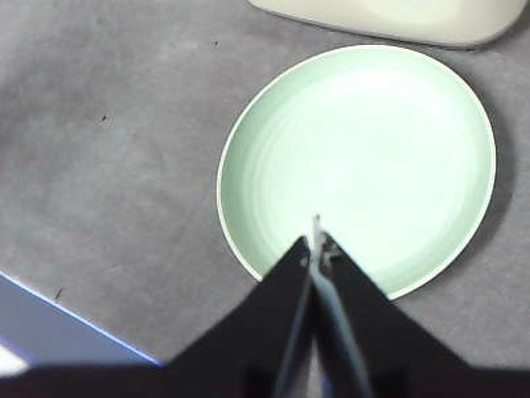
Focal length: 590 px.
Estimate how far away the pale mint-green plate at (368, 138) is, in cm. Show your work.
Actual size ≈ 19.3 cm
Opposite edges: (224, 148), (492, 185)
Size in pixels = √((492 − 224)² + (185 − 148)²) = 271 px
Distance from the camera = focal length × actual size ÷ size in pixels = 590 × 19.3 ÷ 271 = 42.0 cm
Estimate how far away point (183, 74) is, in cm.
53.0
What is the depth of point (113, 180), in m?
0.499
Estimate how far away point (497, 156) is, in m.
0.407
